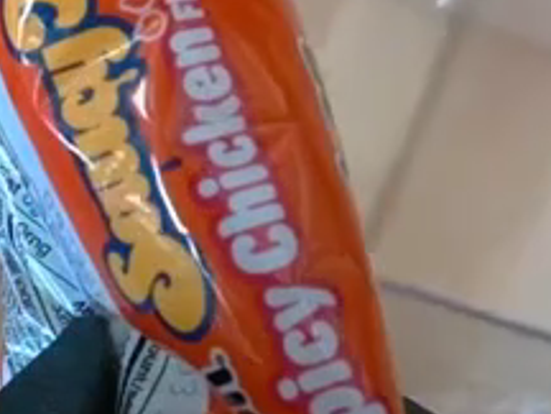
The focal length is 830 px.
Question: What's the spatial distance between the surface at column 52, row 290 and the surface at column 223, row 384? Use inches.
Answer: 1.2 inches

Question: What's the spatial distance between the surface at column 62, row 323 and the surface at column 299, row 300? Use inches.
Answer: 1.4 inches

Question: What's the spatial distance between the surface at column 284, row 267 and the surface at column 281, row 374? Use inches.
Answer: 0.4 inches

Question: So how far away from us is the surface at column 299, row 300 in this picture? Use inches.
Answer: 2.9 inches

Question: Give me the depth of the surface at column 62, row 323. Use inches.
Answer: 3.8 inches

Question: Is the surface at column 52, row 290 more in the foreground than the surface at column 281, row 374?
Answer: nope

